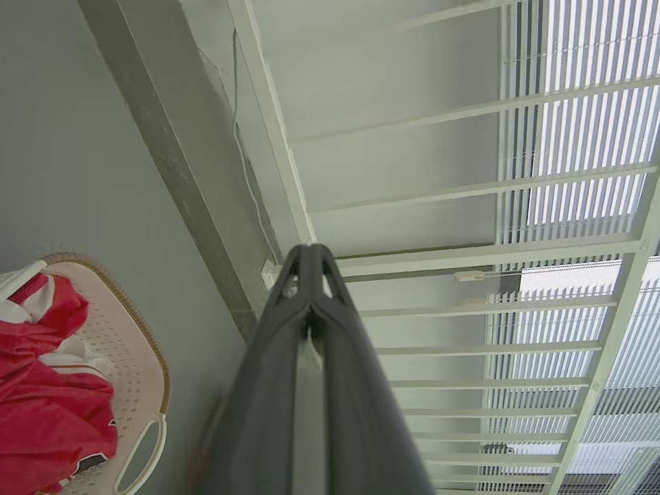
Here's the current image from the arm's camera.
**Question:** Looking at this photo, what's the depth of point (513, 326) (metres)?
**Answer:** 1.120

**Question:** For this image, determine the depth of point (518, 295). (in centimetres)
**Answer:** 106.5

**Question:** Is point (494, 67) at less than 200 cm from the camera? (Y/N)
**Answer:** Y

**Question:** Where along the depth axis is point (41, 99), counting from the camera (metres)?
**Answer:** 0.429

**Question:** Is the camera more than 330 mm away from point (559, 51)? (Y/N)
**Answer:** Y

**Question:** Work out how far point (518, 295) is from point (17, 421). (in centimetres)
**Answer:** 117.1

